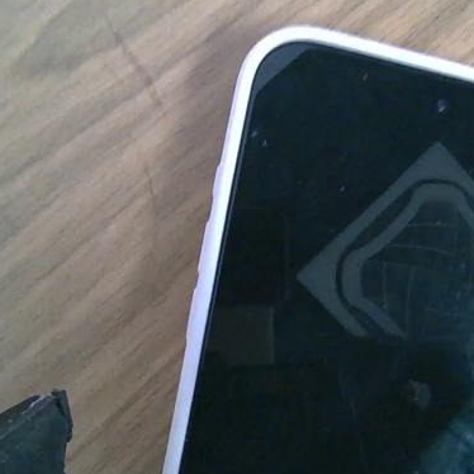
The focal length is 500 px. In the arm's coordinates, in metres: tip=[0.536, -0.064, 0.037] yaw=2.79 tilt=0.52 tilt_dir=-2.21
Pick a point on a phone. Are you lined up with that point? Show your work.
Phone: at (363, 327)
Spot straight below the gripper: (292, 411)
Gap right in the image ≈ 0.015 m
Gap up in the image ≈ 0.016 m
Image right, in the arm's axes = (cos(yaw), sin(yaw)) = (cos(2.79), sin(2.79)) = (-0.939, 0.344)
Image up, in the arm's axes = (-sin(yaw), cos(yaw)) = (-0.344, -0.939)
Move = gap right × image right + gap up × image up = 0.015 × (-0.939, 0.344) + 0.016 × (-0.344, -0.939) = (-0.020, -0.010) m
Goal = tip + move = (0.536, -0.064) + (-0.020, -0.010) = (0.516, -0.074) m
Distance to move = √((-0.020)² + (-0.010)²) = 0.022 m
Lined up (within 0.02 m)? 0.022 ≥ 0.02, so no
